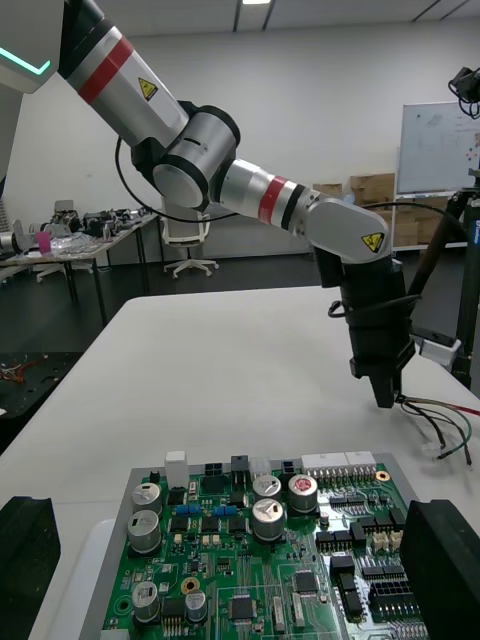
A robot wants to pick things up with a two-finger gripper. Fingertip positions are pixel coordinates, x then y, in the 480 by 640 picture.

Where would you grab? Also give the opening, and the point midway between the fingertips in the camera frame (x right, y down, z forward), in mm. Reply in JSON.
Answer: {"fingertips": [[105, 547], [185, 541]], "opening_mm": 46, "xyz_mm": [-50, 127, 221]}

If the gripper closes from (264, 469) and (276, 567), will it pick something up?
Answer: Yes

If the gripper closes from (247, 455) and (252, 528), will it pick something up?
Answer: No

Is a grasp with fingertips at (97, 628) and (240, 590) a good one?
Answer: Yes

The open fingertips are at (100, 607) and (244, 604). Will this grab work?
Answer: Yes

